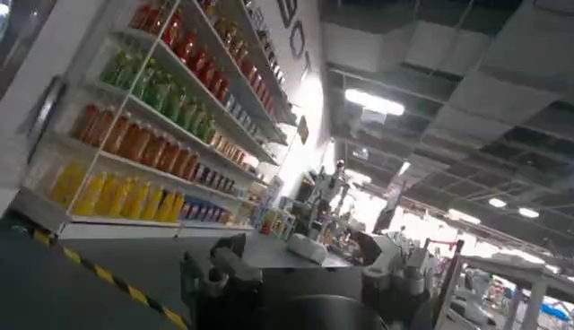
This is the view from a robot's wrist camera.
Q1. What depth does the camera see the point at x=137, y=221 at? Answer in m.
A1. 1.754 meters

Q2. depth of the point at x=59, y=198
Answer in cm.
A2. 129.6 centimeters

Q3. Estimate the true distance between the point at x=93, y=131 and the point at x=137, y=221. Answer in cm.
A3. 64.6 centimeters

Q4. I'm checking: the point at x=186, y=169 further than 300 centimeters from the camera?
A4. no

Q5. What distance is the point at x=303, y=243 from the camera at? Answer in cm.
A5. 470.1 centimeters

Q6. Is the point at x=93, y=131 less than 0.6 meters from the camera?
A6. no

